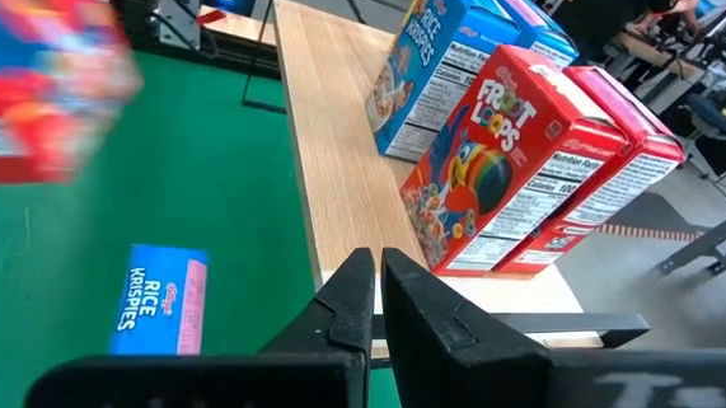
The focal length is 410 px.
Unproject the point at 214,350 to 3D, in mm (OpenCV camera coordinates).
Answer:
(-115, 113, 314)

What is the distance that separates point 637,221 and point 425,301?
125.36 inches

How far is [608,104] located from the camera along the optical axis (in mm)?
228

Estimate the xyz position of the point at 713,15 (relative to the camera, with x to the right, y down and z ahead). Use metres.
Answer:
(2.088, -1.121, 2.537)

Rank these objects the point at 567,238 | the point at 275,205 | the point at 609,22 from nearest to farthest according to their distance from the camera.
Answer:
the point at 567,238 < the point at 275,205 < the point at 609,22

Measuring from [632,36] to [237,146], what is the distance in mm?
3120

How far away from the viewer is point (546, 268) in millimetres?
307

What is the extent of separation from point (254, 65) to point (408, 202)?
0.405 m

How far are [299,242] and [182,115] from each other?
21.2cm

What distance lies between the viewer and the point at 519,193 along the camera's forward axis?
8.27 inches

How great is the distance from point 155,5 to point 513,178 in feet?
1.677

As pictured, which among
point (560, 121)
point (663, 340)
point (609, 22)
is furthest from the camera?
point (609, 22)

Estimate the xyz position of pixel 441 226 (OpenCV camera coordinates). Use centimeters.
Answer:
(4.7, 1.4, 25.3)

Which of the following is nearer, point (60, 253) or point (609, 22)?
point (60, 253)

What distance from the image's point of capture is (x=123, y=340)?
0.181 meters

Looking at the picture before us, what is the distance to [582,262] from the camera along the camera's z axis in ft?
6.977

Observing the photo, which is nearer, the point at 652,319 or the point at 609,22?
the point at 652,319

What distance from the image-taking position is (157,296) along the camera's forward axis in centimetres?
19.8

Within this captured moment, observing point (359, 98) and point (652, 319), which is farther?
point (652, 319)

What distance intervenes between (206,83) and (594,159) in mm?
477

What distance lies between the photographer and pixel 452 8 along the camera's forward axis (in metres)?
0.266

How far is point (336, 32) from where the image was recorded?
0.449m

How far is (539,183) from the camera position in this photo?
20.8 cm
